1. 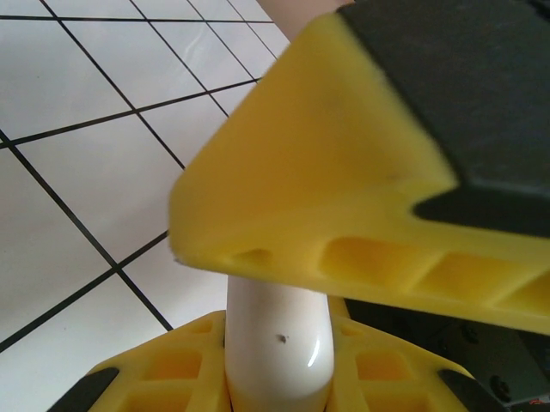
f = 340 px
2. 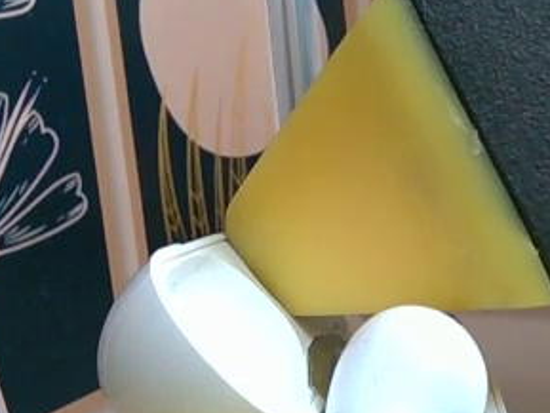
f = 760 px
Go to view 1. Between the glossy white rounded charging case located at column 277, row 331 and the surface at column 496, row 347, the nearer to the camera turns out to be the glossy white rounded charging case located at column 277, row 331.
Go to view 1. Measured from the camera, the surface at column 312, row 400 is 6.1 centimetres away.
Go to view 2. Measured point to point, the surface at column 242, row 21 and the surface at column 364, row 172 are 72.8 centimetres apart.
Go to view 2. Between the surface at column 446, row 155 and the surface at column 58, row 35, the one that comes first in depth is the surface at column 446, row 155.
